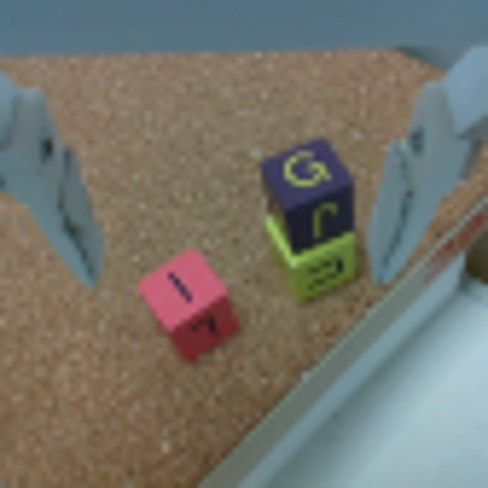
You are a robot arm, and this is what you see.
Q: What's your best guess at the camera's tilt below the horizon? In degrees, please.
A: 53
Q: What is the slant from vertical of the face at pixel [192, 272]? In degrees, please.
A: 88
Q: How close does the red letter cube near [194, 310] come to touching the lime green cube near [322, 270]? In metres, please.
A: 0.03
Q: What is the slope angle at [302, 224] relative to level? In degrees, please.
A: 86
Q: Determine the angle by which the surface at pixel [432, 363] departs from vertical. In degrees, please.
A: 88
